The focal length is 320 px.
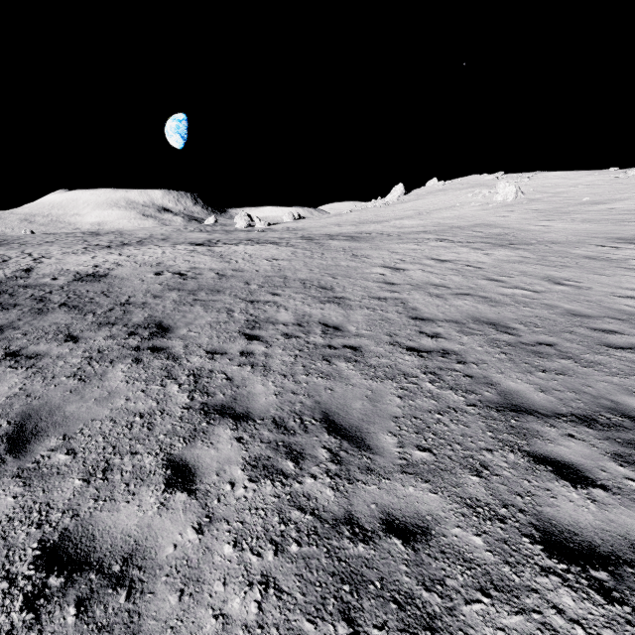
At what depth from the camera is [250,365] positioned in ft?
19.4

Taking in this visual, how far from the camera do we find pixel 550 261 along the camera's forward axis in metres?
14.9

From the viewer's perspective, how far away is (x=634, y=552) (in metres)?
2.58

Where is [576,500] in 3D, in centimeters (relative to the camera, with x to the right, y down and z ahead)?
(249, 176, 305)

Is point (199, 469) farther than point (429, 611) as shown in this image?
Yes

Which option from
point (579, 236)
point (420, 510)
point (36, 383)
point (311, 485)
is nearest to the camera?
point (420, 510)

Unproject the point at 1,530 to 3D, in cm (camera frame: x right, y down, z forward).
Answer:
(-277, 187, 279)

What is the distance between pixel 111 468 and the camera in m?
3.47

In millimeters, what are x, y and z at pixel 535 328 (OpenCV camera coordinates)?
(5214, 273, 7602)

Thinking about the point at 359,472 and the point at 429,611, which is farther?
the point at 359,472

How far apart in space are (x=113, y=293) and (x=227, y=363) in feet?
27.8

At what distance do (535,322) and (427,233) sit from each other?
21393 millimetres

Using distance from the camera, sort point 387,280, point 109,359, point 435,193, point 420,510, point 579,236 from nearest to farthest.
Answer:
point 420,510, point 109,359, point 387,280, point 579,236, point 435,193

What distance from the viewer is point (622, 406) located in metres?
4.54

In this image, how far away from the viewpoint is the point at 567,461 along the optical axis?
11.6 feet

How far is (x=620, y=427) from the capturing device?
13.5 ft

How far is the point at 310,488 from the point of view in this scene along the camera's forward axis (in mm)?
3199

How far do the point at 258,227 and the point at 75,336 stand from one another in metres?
55.8

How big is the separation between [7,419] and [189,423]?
2533 mm

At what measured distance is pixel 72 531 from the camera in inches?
109

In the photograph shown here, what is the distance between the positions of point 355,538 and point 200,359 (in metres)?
4.45

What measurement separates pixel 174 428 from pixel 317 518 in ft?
7.51

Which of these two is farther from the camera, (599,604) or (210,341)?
(210,341)
